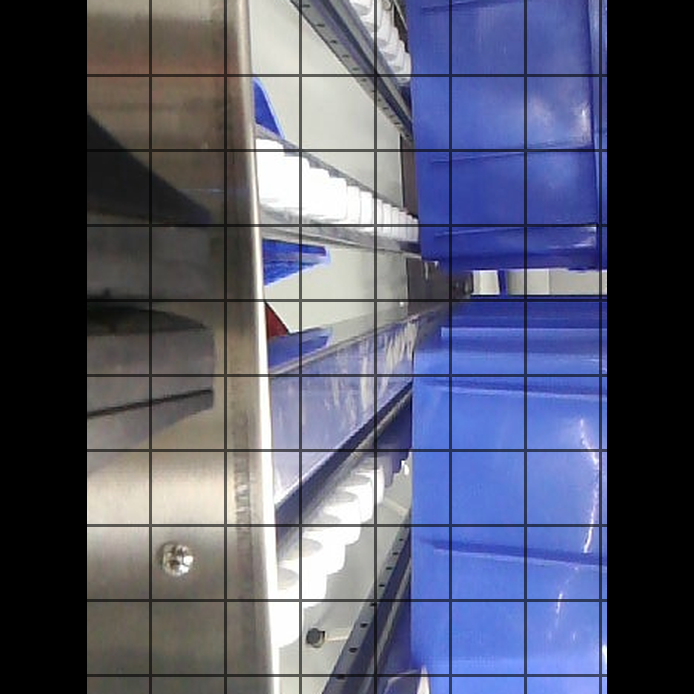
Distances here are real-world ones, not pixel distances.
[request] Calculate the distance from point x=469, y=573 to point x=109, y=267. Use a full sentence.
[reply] The actual distance between point x=469, y=573 and point x=109, y=267 is close to 449mm.
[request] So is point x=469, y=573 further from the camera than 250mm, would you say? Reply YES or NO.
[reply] YES.
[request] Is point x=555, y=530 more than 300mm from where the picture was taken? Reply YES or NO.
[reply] YES.
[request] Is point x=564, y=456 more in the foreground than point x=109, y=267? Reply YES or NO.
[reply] NO.
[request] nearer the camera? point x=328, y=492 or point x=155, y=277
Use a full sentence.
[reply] Between point x=328, y=492 and point x=155, y=277, the one more in the foreground is point x=155, y=277.
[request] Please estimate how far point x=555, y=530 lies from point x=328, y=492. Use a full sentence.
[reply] The vector from point x=555, y=530 to point x=328, y=492 has a length of 167mm.
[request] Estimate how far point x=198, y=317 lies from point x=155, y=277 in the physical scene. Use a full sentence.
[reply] The Euclidean distance from point x=155, y=277 to point x=198, y=317 measures 118mm.
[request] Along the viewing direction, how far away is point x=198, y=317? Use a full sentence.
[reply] Point x=198, y=317 has a depth from the camera of 210mm.
